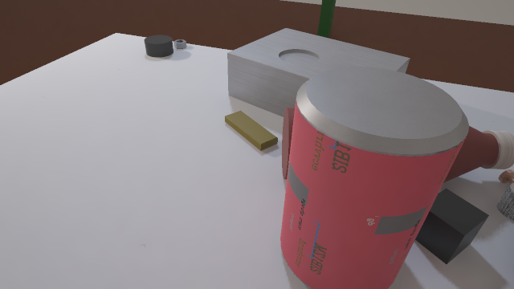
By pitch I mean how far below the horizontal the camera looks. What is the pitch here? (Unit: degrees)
36°.
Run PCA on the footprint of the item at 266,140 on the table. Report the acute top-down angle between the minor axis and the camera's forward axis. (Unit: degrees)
53°.
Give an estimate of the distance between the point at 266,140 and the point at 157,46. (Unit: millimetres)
252 mm.
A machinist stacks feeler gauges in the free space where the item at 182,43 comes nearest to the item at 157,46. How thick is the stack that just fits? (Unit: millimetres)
7 mm.
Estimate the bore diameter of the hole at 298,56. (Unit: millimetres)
43 mm.
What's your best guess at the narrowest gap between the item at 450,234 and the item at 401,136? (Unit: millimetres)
15 mm.
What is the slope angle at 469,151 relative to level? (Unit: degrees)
61°.
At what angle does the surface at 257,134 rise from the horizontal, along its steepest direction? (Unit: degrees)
1°.
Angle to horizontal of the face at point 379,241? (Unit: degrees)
90°.
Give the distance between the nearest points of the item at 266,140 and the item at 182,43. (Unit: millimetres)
210 mm.
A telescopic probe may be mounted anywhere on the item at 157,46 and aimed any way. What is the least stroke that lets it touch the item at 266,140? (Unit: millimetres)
192 mm.
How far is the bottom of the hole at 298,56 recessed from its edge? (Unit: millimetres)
3 mm.
